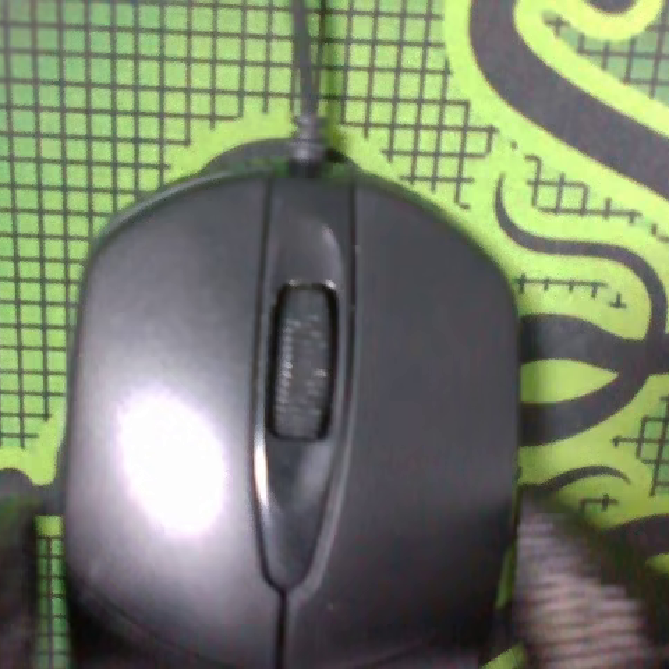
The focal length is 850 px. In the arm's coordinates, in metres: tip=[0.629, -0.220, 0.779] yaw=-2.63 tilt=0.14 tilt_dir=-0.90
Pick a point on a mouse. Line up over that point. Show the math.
Mouse: at (286, 446)
Spot straight below the gripper: (264, 548)
Offset right in the image ≈ 0.001 m
Offset up in the image ≈ 0.021 m
Image right, in the arm's axes = (cos(yaw), sin(yaw)) = (cos(-2.63), sin(-2.63)) = (-0.872, -0.490)
Image up, in the arm's axes = (-sin(yaw), cos(yaw)) = (0.490, -0.872)
Move = offset right · image right + offset up · image up = 0.001 · (-0.872, -0.490) + 0.021 · (0.490, -0.872) = (0.009, -0.019) m
Target = tip + move = (0.629, -0.220) + (0.009, -0.019) = (0.638, -0.239) m
Length of the move = √(0.009² + (-0.019)²) = 0.021 m
Lined up before the move (within 0.02 m)? 0.021 ≥ 0.02, so no
